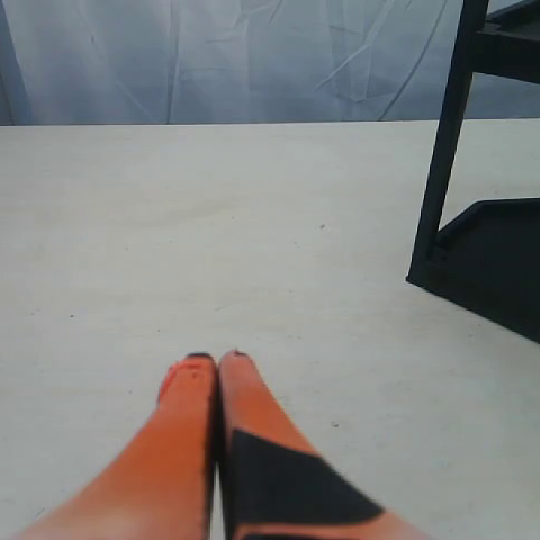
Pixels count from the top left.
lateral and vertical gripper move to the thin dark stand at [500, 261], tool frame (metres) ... right 0.214, then down 0.086
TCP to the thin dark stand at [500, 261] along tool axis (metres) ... 0.286
